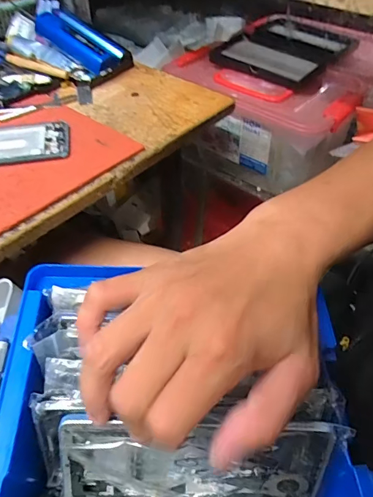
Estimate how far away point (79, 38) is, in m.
0.590
